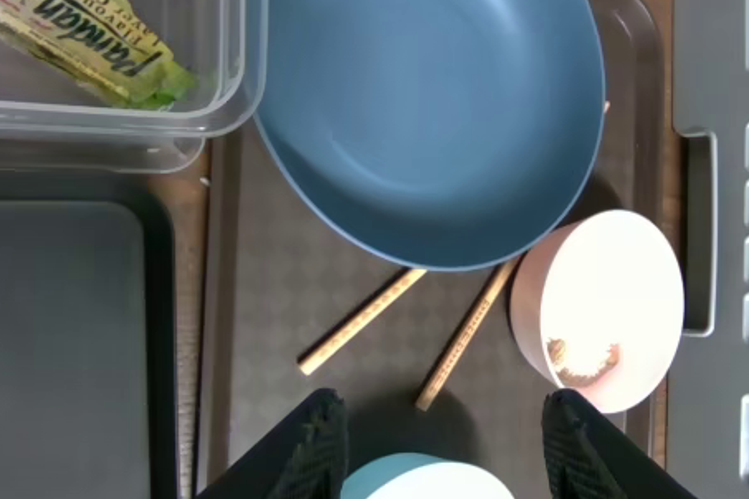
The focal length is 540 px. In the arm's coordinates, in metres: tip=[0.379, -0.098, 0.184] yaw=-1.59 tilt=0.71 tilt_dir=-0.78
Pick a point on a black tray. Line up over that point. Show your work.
Black tray: pixel (43, 408)
Where the gripper would land: (238, 308)
Offset right in the image ≈ -0.076 m
Offset up in the image ≈ -0.037 m
Image right, in the arm's axes = (cos(yaw), sin(yaw)) = (cos(-1.59), sin(-1.59)) = (-0.019, -1.000)
Image up, in the arm's axes = (-sin(yaw), cos(yaw)) = (1.000, -0.019)
Move = offset right × image right + offset up × image up = -0.076 × (-0.019, -1.000) + (-0.037) × (1.000, -0.019) = (-0.036, 0.077) m
New position = tip + move = (0.379, -0.098) + (-0.036, 0.077) = (0.343, -0.021) m
Length of the move = √((-0.036)² + 0.077²) = 0.085 m
Lined up to begin with (within 0.02 m)? 0.085 ≥ 0.02, so no
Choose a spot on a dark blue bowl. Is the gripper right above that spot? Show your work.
Dark blue bowl: pixel (432, 109)
Where the gripper would land: (238, 308)
Offset right in the image ≈ 0.102 m
Offset up in the image ≈ 0.108 m
Image right, in the arm's axes = (cos(yaw), sin(yaw)) = (cos(-1.59), sin(-1.59)) = (-0.019, -1.000)
Image up, in the arm's axes = (-sin(yaw), cos(yaw)) = (1.000, -0.019)
Move = offset right × image right + offset up × image up = 0.102 × (-0.019, -1.000) + 0.108 × (1.000, -0.019) = (0.106, -0.104) m
New position = tip + move = (0.379, -0.098) + (0.106, -0.104) = (0.485, -0.202) m
Length of the move = √(0.106² + (-0.104)²) = 0.148 m
Lined up (within 0.02 m)? 0.148 ≥ 0.02, so no
